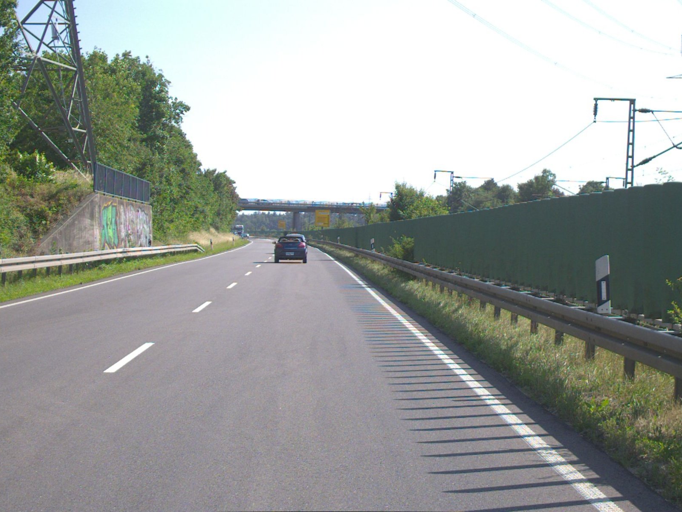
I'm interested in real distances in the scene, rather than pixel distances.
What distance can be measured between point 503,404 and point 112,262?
38.1 metres

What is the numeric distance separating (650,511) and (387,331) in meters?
14.5

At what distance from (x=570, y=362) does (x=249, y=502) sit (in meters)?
8.07

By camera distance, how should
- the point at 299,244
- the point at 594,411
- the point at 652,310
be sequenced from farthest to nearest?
the point at 299,244 → the point at 652,310 → the point at 594,411

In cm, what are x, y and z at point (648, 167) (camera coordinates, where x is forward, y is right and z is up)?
(5651, 1190, 339)

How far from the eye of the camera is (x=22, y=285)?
34.3 metres

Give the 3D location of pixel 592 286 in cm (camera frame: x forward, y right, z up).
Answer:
(1643, 283, -33)

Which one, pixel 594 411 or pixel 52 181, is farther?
pixel 52 181

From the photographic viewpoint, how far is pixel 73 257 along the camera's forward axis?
4059 centimetres

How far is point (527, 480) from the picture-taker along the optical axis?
30.4ft

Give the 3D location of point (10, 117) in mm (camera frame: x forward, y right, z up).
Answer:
(46661, -10591, 4383)

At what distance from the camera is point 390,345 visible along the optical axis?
19.7 m

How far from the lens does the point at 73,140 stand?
67372 millimetres

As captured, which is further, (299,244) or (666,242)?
(299,244)

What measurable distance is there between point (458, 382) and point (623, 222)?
2356 millimetres

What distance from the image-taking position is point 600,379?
14.8m

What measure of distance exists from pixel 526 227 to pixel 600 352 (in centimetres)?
612

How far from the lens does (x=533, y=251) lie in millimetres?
21147

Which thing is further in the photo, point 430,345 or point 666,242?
point 430,345

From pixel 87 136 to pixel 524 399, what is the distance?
169 ft

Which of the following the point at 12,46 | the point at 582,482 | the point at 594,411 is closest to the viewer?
the point at 582,482

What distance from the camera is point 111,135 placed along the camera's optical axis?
66.9 m

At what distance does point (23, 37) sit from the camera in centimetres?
4817
